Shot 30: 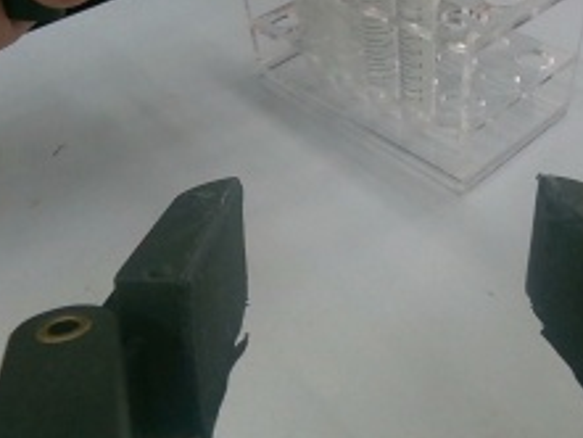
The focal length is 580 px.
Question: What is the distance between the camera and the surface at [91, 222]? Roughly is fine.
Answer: around 0.27 m

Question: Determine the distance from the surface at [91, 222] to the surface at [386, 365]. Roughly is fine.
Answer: around 0.15 m

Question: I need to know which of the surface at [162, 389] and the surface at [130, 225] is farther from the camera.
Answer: the surface at [130, 225]

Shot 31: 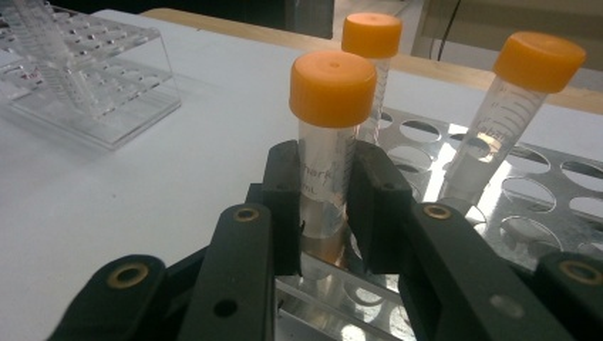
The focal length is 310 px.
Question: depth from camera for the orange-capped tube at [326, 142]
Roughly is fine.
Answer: around 0.07 m

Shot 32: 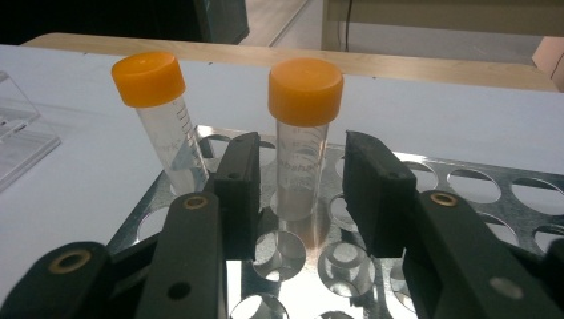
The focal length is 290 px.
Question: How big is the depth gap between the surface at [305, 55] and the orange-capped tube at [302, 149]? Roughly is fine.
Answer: around 0.32 m

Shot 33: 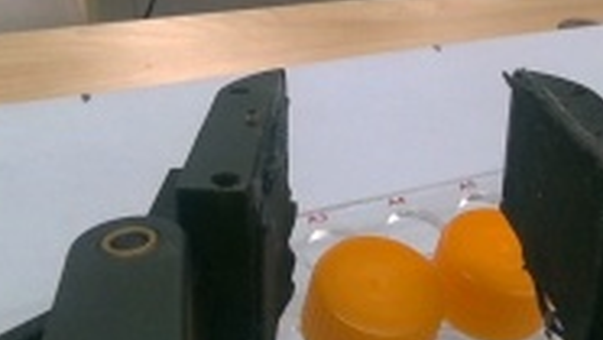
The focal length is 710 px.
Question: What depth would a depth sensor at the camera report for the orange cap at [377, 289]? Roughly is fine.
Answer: around 0.11 m

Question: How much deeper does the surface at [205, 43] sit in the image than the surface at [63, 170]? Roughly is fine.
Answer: around 0.12 m

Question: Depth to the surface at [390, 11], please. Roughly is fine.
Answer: around 0.48 m

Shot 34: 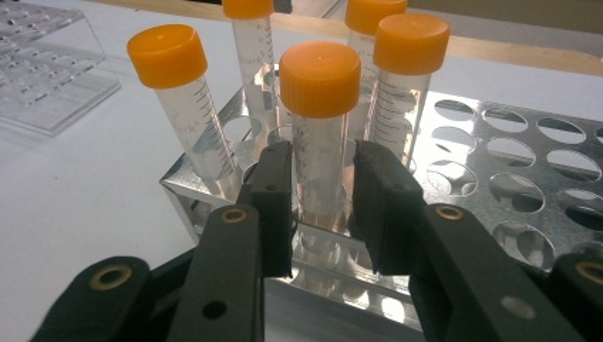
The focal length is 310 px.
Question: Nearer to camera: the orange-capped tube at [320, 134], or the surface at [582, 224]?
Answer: the orange-capped tube at [320, 134]

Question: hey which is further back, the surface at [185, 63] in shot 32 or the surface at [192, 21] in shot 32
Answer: the surface at [192, 21] in shot 32

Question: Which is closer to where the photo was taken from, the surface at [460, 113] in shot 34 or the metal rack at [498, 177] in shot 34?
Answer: the metal rack at [498, 177] in shot 34

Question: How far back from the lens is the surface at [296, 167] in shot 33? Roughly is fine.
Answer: around 0.31 m

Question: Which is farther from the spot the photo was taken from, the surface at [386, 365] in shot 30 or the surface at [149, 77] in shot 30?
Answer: the surface at [149, 77] in shot 30

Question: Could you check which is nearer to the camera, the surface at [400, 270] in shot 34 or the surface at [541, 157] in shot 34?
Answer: the surface at [400, 270] in shot 34

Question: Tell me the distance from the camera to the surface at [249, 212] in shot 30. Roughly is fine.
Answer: around 0.26 m

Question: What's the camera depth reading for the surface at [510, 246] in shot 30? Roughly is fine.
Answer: around 0.22 m

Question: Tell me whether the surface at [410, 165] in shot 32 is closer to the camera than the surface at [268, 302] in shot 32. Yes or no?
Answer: no

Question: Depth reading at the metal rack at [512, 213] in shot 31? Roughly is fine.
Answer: around 0.11 m

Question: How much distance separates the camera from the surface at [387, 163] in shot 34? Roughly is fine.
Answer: around 0.09 m

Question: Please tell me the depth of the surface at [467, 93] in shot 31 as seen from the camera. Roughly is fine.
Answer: around 0.32 m

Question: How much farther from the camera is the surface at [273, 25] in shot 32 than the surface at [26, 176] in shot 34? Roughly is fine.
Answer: 2.07 m

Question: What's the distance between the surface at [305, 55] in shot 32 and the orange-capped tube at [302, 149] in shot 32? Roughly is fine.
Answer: around 0.36 m

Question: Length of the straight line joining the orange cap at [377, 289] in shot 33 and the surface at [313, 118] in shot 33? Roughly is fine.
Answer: around 0.24 m

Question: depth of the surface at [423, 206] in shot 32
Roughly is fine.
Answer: around 0.07 m

